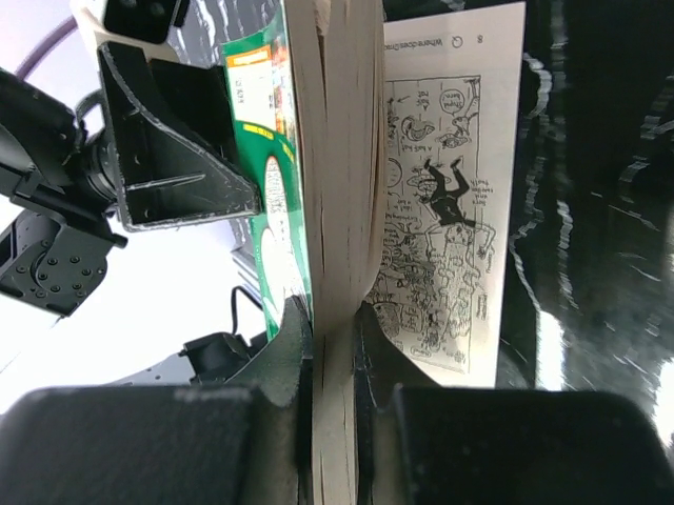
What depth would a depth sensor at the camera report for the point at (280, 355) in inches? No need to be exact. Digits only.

4

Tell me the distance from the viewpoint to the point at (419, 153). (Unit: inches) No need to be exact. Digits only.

8

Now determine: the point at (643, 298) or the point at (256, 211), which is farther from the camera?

point at (256, 211)

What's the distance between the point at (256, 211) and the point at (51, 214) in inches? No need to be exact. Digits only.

7

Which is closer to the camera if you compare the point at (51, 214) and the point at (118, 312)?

point at (51, 214)

